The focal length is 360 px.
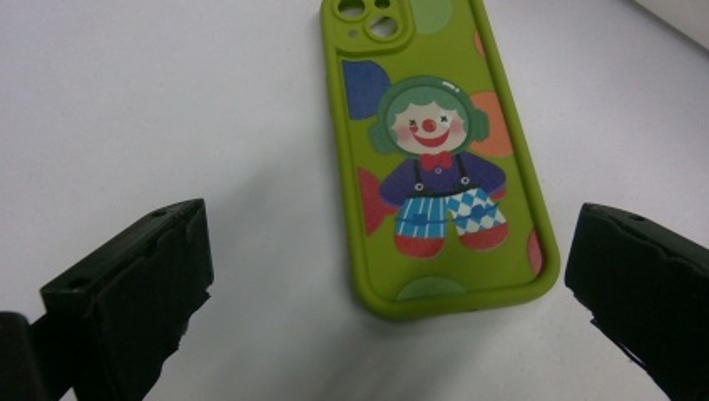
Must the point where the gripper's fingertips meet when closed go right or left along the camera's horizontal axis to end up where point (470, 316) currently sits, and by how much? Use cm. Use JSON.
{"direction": "right", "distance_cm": 3.4}

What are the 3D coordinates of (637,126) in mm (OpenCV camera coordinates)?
(124, -33, 158)

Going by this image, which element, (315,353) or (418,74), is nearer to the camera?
(315,353)

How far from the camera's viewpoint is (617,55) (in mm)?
169

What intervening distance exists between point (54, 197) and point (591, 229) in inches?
7.56

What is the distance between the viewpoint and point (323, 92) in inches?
6.51

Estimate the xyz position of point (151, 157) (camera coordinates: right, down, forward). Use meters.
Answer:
(-0.088, -0.019, 0.157)

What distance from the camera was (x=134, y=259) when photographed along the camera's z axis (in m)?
0.060

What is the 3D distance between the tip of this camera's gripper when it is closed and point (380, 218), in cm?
2.3

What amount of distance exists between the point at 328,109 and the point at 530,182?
0.089m

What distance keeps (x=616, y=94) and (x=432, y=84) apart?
86 mm

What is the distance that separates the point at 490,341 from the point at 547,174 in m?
0.072

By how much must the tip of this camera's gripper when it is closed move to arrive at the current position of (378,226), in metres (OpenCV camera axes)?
(-0.001, 0.002, 0.022)

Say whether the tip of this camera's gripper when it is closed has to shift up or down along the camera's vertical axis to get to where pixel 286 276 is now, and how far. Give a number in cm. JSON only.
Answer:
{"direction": "down", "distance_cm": 2.2}

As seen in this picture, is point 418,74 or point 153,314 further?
point 418,74

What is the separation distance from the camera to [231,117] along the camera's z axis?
162mm

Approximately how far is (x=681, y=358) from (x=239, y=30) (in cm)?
19.4

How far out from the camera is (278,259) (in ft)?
0.468

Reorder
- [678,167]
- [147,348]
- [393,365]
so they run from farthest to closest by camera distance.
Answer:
[678,167]
[393,365]
[147,348]

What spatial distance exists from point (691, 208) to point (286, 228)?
164 mm

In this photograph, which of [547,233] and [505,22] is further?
[505,22]

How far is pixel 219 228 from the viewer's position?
0.482 feet

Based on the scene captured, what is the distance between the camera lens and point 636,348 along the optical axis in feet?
0.215

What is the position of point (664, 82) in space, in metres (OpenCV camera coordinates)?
(0.141, -0.054, 0.164)

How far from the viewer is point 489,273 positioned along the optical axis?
0.130 meters

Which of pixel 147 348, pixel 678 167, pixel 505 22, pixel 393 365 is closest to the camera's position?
pixel 147 348

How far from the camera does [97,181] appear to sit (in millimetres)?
154
